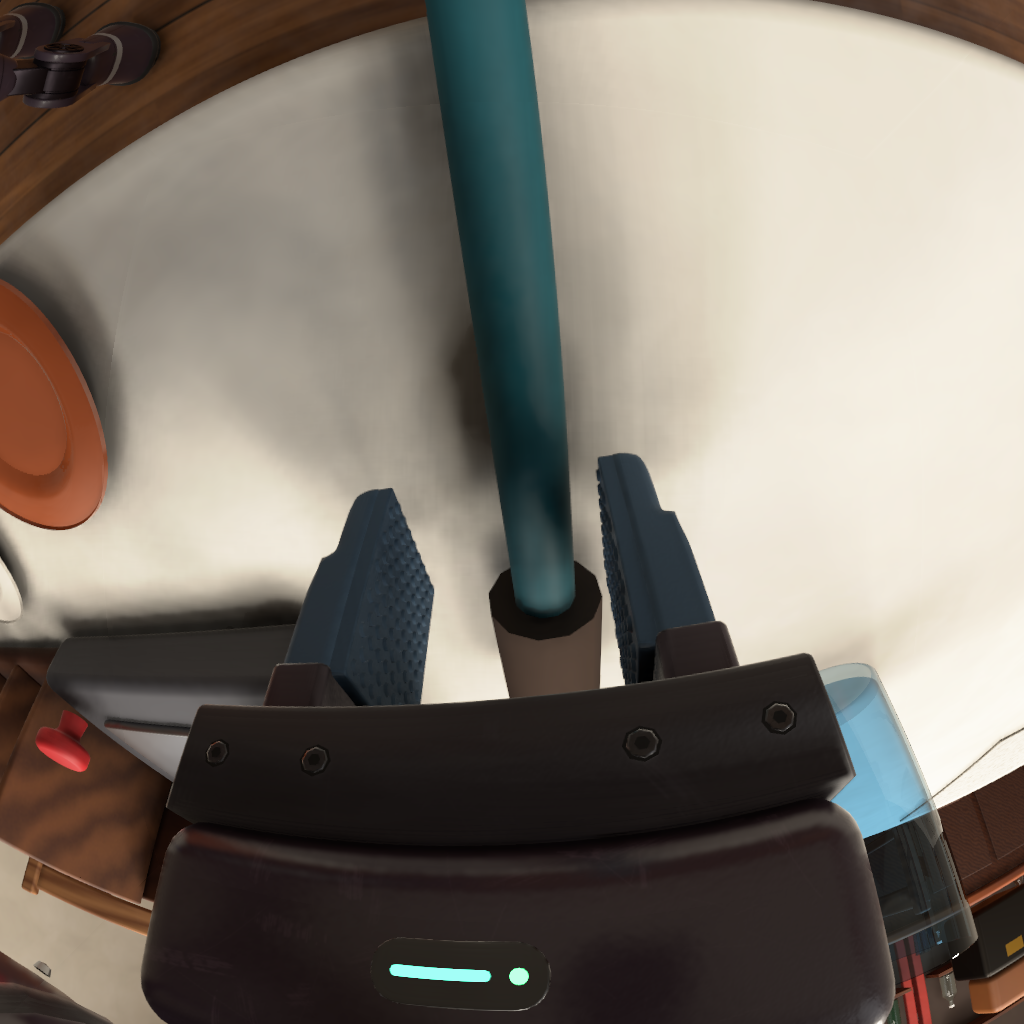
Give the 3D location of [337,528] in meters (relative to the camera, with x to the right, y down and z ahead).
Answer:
(-0.055, 0.005, 0.157)

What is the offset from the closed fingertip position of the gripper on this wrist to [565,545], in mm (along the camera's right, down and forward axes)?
(15, 4, 1)

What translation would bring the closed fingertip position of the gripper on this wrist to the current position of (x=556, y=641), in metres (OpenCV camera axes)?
(0.014, 0.031, 0.010)

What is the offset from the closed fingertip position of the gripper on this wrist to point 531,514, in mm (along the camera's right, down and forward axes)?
(6, -4, -9)

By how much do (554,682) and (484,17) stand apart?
16.5 centimetres

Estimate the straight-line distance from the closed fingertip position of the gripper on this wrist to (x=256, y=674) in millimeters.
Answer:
109

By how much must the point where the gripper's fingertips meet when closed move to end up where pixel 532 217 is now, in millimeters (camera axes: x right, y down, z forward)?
(5, -57, -48)

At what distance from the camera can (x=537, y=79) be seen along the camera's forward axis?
0.262 ft

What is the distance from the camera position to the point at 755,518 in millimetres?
157

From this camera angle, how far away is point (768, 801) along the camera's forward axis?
0.05 meters

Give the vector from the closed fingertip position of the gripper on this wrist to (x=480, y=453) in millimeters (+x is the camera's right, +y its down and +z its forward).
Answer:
(-7, -20, 9)

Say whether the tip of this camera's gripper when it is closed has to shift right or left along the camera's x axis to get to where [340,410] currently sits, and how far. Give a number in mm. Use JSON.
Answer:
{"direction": "left", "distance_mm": 44}

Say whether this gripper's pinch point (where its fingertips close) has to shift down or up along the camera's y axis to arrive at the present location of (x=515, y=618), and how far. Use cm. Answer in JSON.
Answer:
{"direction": "down", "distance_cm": 2.6}

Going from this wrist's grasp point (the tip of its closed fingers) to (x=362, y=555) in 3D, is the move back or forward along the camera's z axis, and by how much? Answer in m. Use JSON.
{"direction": "back", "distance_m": 0.027}

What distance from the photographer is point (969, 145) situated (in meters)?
0.07

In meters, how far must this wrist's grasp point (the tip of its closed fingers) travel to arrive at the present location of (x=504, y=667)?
0.06

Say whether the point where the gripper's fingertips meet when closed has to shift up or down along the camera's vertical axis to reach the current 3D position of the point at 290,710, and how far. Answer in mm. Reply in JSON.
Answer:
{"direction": "down", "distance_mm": 25}

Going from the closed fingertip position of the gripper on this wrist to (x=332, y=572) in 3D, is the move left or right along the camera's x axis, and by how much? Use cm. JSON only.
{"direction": "left", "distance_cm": 3.5}
